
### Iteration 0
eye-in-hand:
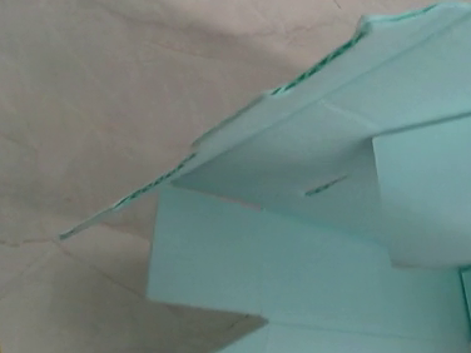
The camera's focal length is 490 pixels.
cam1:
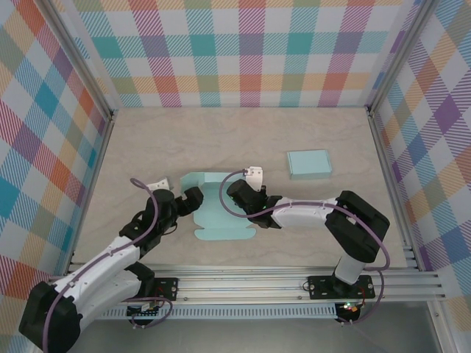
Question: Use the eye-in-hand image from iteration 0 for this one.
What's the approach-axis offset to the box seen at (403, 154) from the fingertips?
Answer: About 1.7 inches, forward only.


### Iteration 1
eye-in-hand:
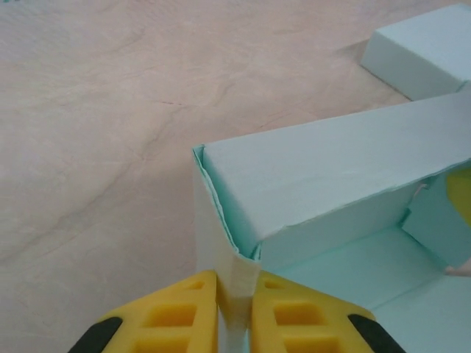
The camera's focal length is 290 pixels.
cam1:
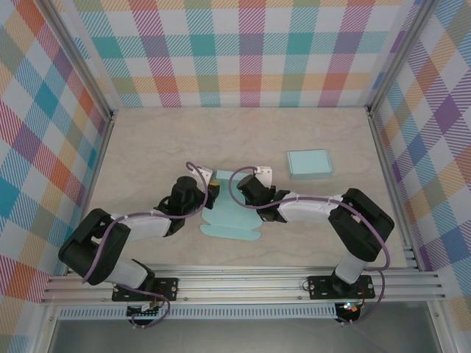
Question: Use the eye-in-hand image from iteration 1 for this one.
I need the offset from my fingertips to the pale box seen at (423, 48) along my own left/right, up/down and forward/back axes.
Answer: Looks like 7.4 inches right, 2.5 inches up and 9.3 inches forward.

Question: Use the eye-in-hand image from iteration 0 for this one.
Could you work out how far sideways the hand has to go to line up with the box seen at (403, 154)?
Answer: 1.6 inches right to line up with the box seen at (403, 154).

